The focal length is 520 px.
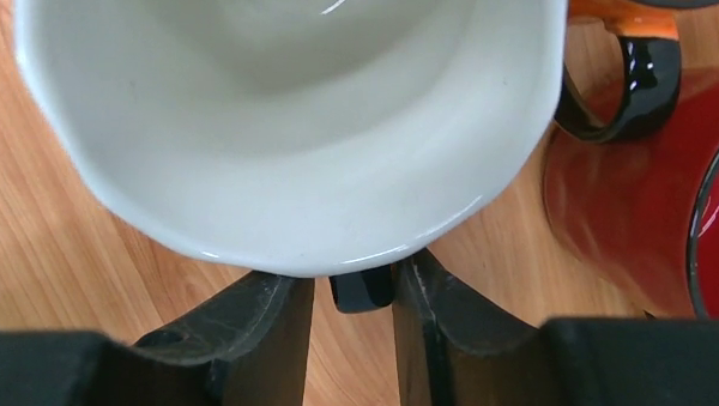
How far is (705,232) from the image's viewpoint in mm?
214

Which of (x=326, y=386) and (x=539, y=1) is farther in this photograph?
(x=326, y=386)

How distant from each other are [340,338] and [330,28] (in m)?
0.126

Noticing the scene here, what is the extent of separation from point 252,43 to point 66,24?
0.190 ft

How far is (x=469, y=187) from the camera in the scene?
3.85 inches

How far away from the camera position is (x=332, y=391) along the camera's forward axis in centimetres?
21.7

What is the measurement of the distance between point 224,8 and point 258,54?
0.015 metres

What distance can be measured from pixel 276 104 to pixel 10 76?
0.376 ft

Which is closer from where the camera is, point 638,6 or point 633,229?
point 638,6

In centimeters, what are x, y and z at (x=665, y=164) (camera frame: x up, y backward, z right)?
(1.0, -13.6, 8.1)

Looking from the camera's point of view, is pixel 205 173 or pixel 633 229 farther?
pixel 633 229

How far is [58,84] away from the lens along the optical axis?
0.078 metres

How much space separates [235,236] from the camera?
9.9 centimetres

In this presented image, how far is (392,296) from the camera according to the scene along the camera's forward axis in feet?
0.431

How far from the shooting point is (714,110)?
0.423 ft

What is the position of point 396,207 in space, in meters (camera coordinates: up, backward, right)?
(-0.001, -0.104, 0.007)

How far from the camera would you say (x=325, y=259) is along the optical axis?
100mm

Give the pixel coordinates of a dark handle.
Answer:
[363, 292]
